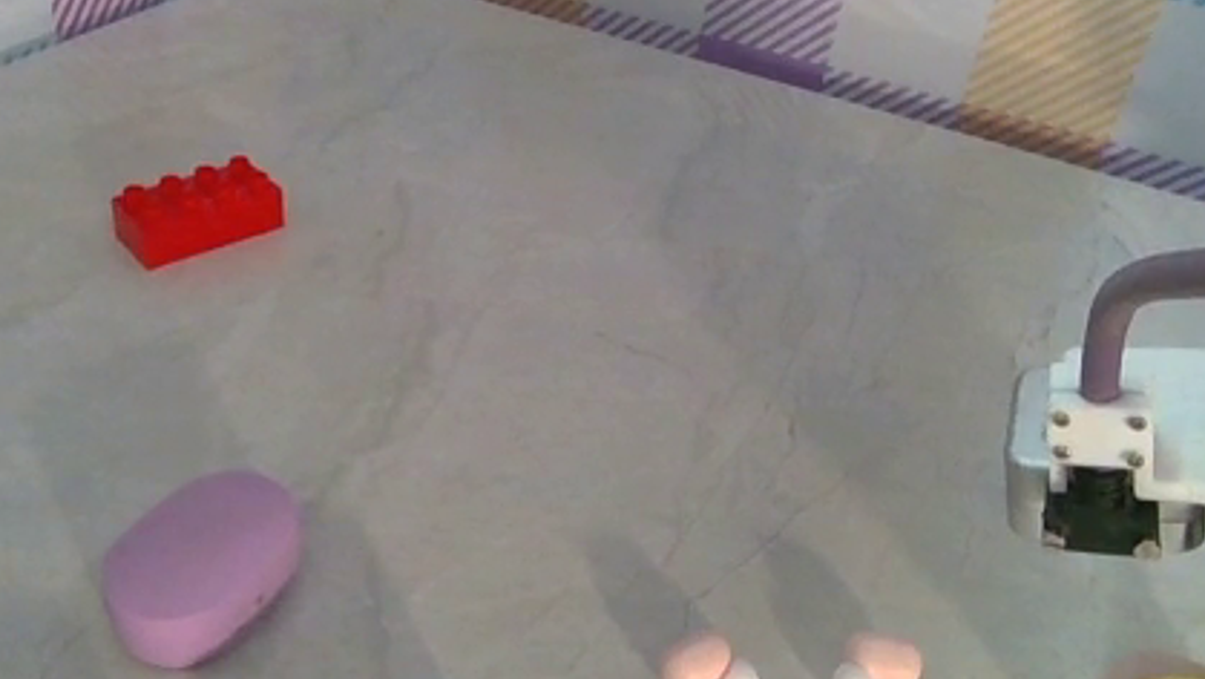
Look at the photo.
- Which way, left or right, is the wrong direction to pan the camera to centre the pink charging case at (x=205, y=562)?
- right
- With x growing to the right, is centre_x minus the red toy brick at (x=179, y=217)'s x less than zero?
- no
